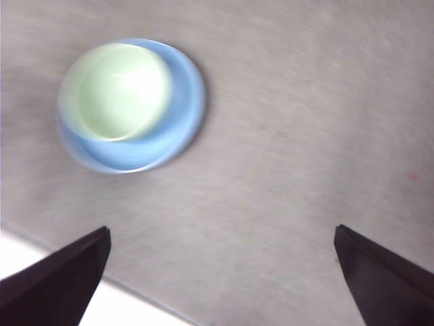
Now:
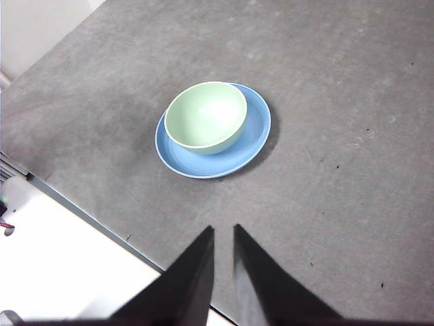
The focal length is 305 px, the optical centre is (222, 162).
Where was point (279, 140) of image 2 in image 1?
[212, 108]
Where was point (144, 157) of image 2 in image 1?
[57, 152]
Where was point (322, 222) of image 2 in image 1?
[270, 200]
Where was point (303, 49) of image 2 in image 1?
out of view
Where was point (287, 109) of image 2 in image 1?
[217, 66]
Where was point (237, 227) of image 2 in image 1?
on the gripper
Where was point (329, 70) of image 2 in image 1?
[259, 8]
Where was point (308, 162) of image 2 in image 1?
[248, 132]
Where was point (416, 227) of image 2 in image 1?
[365, 191]
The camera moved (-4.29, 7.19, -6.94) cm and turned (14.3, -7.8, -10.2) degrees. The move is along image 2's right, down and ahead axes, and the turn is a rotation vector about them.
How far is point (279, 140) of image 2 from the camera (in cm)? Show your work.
In image 1: (212, 108)
Lens distortion: small
With the camera's turn undone = (212, 108) rotated by (-14.3, 7.8, 10.2) degrees = (256, 187)
Parallax in y = 187 - 140 = 47 px
Pixels from centre = 187 - 162 = 25 px
Depth = (focal length * move down - pixels from centre * move ahead) / parallax = (305 * 7.19 - 25 * (-6.94)) / 47 = (2192.95 - (-173.5)) / 47 = 2366.45 / 47 = 50.3 cm
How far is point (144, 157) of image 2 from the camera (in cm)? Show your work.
In image 1: (57, 152)
Lens distortion: small
With the camera's turn undone = (57, 152) rotated by (-14.3, 7.8, 10.2) degrees = (103, 203)
Parallax in y = 203 - 157 = 46 px
Pixels from centre = 203 - 162 = 41 px
Depth = (focal length * move down - pixels from centre * move ahead) / parallax = (305 * 7.19 - 41 * (-6.94)) / 46 = (2192.95 - (-284.54)) / 46 = 2477.49 / 46 = 53.9 cm
